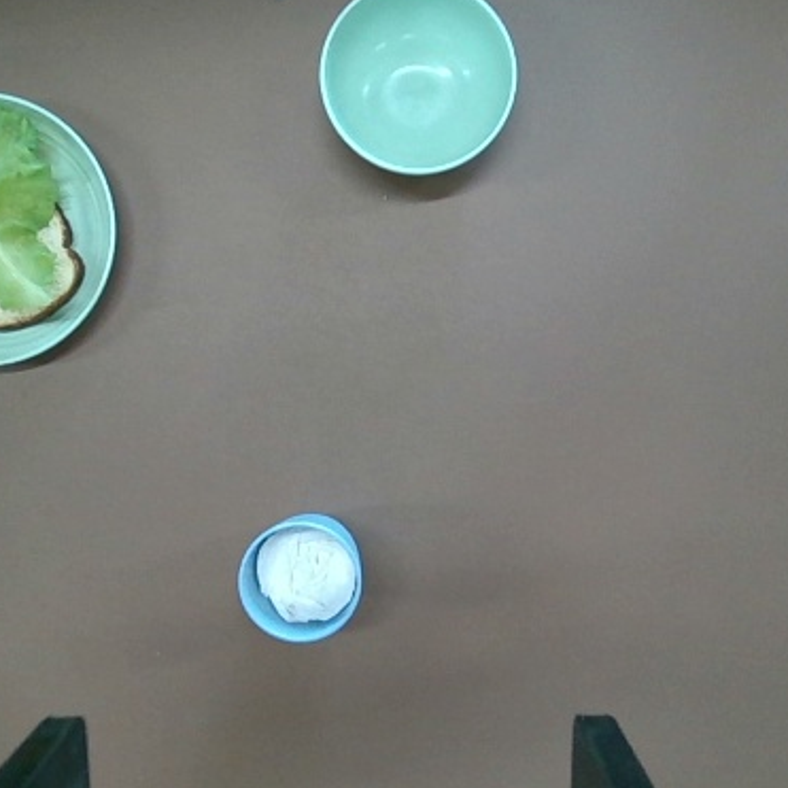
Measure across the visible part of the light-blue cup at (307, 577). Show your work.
Actual size ≈ 8.3 cm
Endpoints: (244, 609), (358, 552)
Size in pixels = √((358 - 244)² + (609 - 552)²) = 127 px
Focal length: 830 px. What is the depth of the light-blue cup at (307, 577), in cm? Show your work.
Depth = focal length · actual size / size in pixels = 830 · 8.3 / 127 = 54.2 cm
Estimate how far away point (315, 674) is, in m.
0.63
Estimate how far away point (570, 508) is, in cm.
62.3
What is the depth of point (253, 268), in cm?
61.9
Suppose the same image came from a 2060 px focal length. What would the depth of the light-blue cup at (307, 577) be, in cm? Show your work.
Depth = focal length · actual size / size in pixels = 2060 · 8.3 / 127 = 134.6 cm
